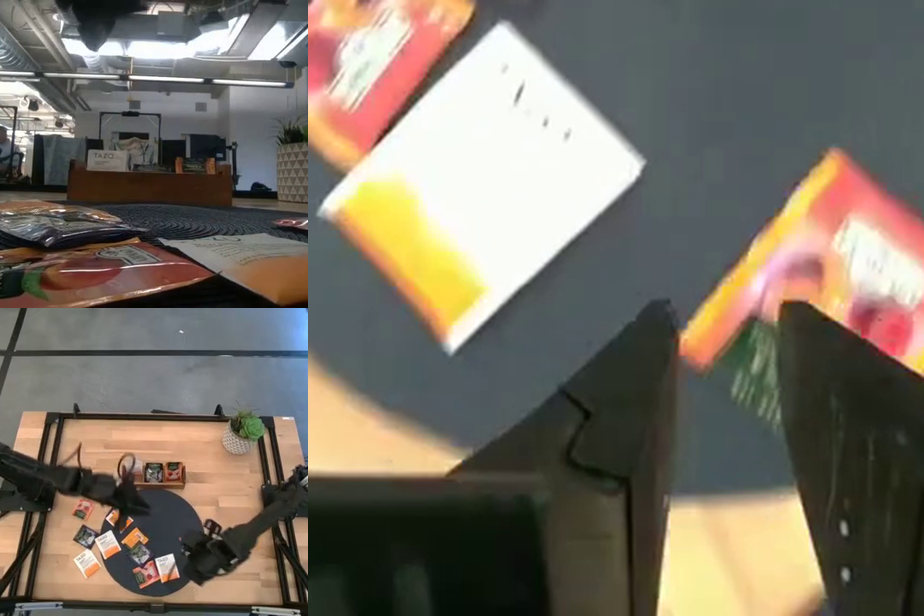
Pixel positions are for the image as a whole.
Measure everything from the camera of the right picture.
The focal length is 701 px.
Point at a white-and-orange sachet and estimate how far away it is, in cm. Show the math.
Position in the image: (486, 180)
Endpoints: (385, 276), (575, 93)
Span in pixels = sqrt((575 - 385)^2 + (276 - 93)^2) = 264 px
Physical span: about 8.3 cm
Depth = focal length * physical span / span in pixels = 701 * 8.3 / 264 = 22.0 cm
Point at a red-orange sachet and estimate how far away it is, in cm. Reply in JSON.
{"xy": [866, 278], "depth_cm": 21.4}
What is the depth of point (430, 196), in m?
0.220
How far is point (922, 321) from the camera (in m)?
0.213
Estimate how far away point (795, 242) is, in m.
0.217
